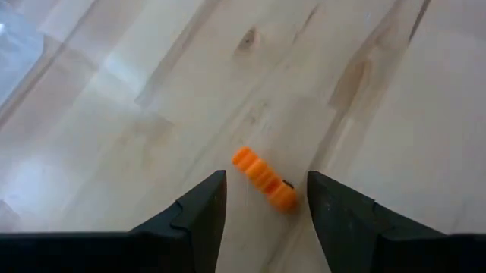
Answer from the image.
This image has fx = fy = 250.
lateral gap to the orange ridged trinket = left 0.002 m
